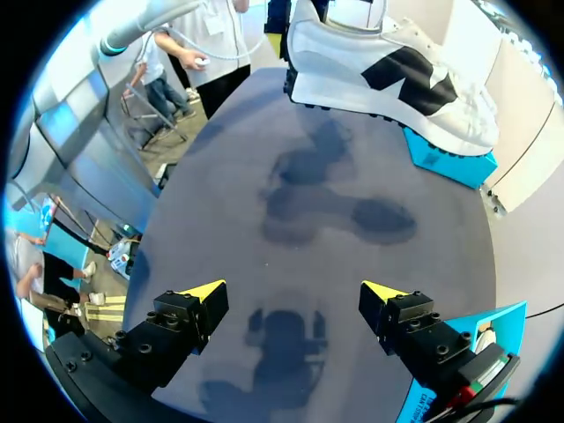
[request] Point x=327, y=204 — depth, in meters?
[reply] 0.370 meters.
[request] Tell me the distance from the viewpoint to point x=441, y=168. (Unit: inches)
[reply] 15.7 inches.
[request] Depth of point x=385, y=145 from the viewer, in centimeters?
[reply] 45.8 centimeters.
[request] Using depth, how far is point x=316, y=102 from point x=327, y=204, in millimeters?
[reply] 233 millimeters.
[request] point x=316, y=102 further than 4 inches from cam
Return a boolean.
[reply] True
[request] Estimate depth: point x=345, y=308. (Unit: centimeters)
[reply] 28.3 centimeters.
